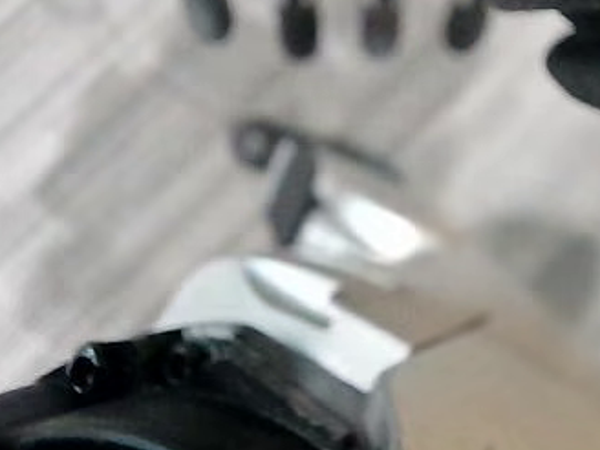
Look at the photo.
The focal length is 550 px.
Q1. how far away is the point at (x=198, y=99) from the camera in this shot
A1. 56.3 centimetres.

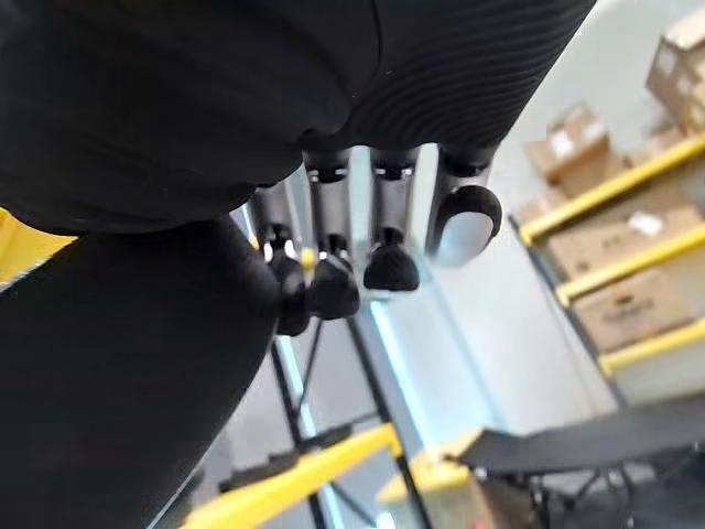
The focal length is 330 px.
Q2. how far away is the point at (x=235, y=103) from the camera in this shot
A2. 6.4 centimetres.

